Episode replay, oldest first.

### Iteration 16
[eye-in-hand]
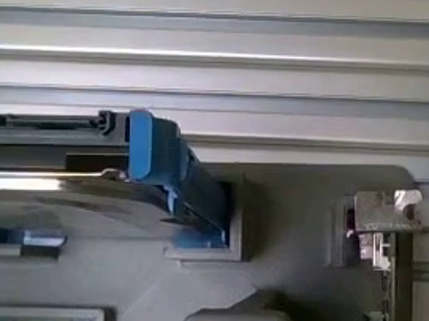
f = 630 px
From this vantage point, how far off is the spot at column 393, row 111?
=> 0.305 m
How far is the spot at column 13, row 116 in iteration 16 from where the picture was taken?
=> 0.165 m

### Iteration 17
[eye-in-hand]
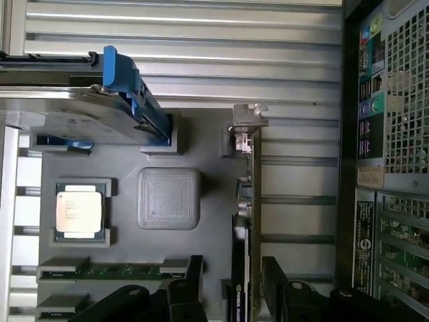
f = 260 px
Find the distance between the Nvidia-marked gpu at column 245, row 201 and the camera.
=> 0.191 m
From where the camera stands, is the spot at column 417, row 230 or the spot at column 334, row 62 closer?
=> The spot at column 417, row 230
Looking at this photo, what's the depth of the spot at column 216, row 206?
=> 0.262 m

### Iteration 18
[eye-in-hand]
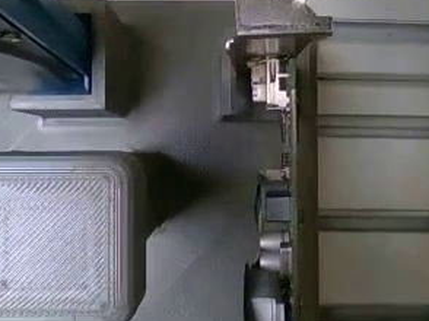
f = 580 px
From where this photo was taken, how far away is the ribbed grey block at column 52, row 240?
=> 0.091 m
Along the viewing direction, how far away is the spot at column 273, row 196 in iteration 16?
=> 0.301 m
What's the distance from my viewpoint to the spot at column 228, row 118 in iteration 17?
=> 0.265 m
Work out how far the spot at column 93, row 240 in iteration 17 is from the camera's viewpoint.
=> 0.247 m
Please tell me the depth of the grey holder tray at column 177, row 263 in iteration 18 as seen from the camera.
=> 0.234 m
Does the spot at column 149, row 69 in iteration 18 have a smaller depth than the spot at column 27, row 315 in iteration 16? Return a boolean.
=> True
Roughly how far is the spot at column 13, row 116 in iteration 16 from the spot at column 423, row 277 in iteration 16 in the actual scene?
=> 0.207 m
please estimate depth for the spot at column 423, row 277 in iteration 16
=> 0.290 m
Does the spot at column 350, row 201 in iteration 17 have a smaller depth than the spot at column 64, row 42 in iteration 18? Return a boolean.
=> False
